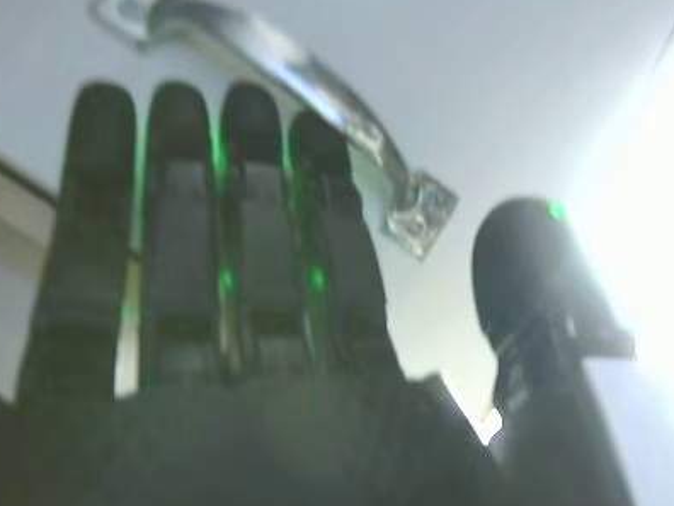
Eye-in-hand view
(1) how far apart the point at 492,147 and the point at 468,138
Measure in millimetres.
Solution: The distance is about 13 mm.
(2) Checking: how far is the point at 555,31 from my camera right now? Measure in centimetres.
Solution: I'd say 28.6 cm.
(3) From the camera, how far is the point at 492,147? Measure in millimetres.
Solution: Maybe 271 mm.
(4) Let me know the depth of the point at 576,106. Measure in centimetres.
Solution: Roughly 28.4 cm from the viewpoint.
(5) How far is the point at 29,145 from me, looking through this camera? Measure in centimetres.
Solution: Looks like 21.9 cm.
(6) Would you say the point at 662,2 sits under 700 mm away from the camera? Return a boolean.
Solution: true
